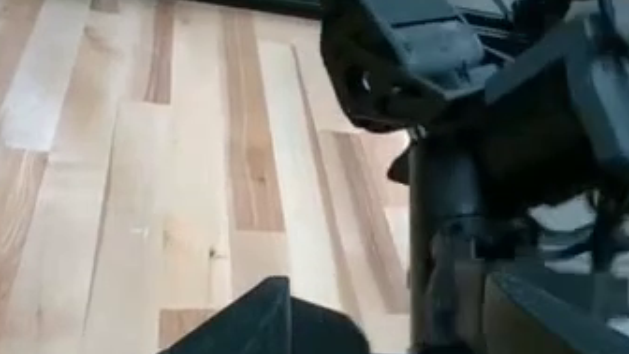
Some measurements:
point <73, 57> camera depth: 579 mm
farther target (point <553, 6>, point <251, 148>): point <553, 6>
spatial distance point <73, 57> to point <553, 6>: 595 mm
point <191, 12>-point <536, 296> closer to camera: point <536, 296>
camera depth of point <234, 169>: 509 mm
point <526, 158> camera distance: 250 mm
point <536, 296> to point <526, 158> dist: 169 mm
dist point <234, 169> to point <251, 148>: 35 mm
